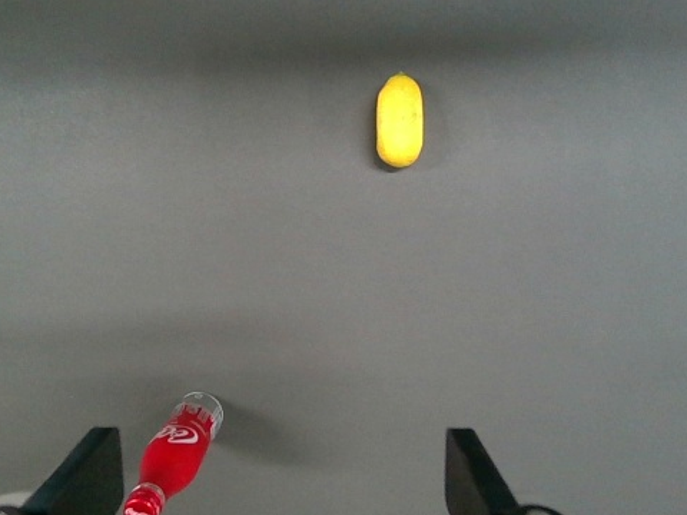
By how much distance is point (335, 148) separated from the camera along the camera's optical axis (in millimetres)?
566

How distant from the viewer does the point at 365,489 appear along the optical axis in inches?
24.72

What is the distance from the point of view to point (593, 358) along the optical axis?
0.61 metres

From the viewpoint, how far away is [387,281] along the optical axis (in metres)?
0.59

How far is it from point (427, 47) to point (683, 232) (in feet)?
1.04

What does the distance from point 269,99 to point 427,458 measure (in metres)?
0.41

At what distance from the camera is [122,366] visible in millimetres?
601

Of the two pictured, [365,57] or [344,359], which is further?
[344,359]

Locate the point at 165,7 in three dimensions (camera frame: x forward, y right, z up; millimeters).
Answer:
(541, -173, 243)

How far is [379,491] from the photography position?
0.63m

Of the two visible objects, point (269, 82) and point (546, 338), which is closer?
point (269, 82)

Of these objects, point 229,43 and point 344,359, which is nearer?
point 229,43

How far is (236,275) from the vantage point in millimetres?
586

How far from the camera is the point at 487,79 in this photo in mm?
560

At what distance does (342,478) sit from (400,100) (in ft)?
1.32

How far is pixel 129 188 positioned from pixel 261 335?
204 millimetres

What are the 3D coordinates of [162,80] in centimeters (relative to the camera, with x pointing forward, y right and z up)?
(55.2, -18.0, 17.6)

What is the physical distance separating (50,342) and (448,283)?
424 millimetres

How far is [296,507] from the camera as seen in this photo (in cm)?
63.0

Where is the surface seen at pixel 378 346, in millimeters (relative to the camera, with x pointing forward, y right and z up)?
(602, 36, -94)

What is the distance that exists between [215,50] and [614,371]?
523 mm
